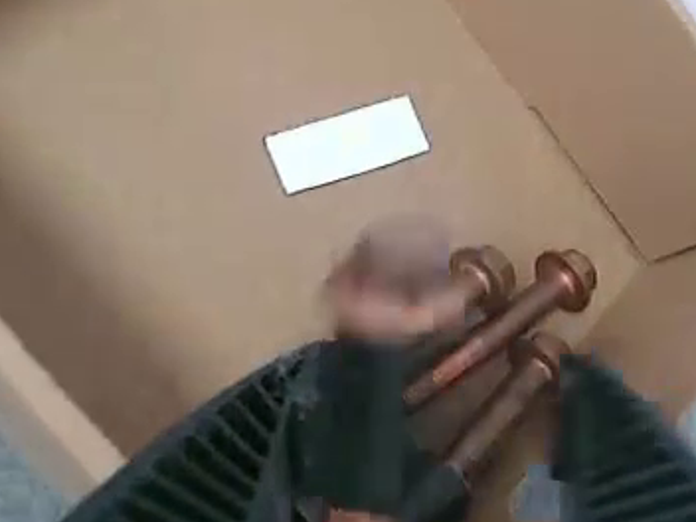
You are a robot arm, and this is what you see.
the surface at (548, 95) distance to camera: 27.6 cm
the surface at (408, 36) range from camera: 27.3 cm
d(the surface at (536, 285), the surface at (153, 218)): 11.1 cm
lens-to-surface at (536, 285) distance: 26.0 cm
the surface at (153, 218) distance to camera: 22.9 cm
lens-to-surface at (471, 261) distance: 24.8 cm
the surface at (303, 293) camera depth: 24.1 cm
